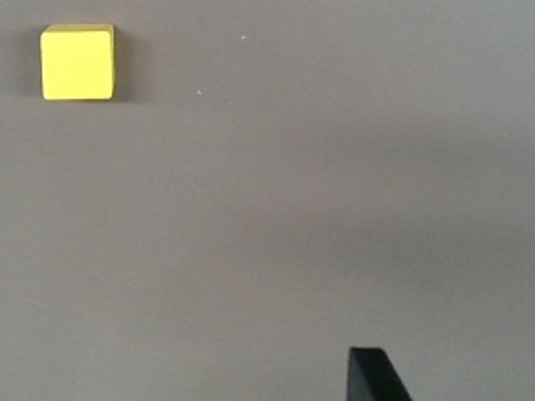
The real-world width of the yellow block is close to 4.9 centimeters.
